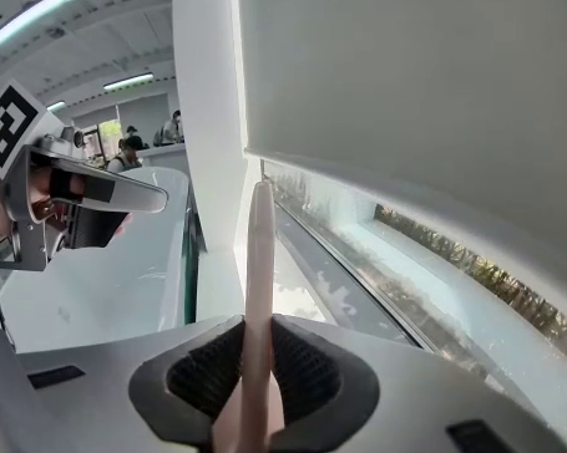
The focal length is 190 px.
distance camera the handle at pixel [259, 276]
0.107 metres
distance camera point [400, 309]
0.325 metres
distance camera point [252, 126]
0.403 metres
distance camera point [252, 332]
0.098 metres
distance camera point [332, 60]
0.122 metres
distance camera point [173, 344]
0.063 metres
